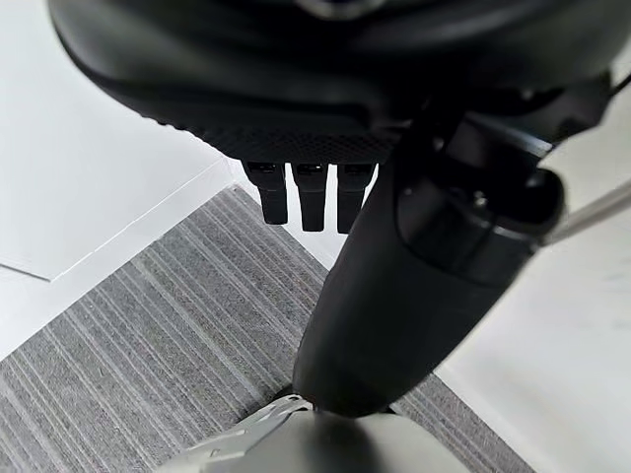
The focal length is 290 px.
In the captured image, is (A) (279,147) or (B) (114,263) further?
(B) (114,263)

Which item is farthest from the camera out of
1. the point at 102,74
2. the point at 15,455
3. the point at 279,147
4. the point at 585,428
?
the point at 15,455

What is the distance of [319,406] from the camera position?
0.249 feet

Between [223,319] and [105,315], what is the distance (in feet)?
0.733

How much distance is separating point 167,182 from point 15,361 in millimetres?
435

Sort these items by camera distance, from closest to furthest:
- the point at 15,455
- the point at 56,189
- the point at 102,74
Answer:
the point at 102,74
the point at 56,189
the point at 15,455

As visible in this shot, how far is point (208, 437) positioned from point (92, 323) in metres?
0.309

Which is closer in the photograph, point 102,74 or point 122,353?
point 102,74

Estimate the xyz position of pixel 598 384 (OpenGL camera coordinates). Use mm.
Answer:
(222, -112, -242)

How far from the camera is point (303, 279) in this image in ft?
2.019

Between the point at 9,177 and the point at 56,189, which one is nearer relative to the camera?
the point at 9,177

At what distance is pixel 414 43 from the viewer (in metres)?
0.040

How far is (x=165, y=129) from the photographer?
45.5cm

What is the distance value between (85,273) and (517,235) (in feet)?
2.280

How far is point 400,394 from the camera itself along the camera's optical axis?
2.60 inches

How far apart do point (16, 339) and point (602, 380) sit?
0.844 metres

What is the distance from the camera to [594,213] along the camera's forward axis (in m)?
0.148

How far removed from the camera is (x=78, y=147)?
1.240 ft

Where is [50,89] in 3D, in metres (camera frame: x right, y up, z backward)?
(-0.303, 0.174, -0.312)

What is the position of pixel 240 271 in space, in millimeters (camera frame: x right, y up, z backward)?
(-188, -44, -613)

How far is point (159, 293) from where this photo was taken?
0.589m

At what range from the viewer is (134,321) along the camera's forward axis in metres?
0.570

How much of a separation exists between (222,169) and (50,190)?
290mm
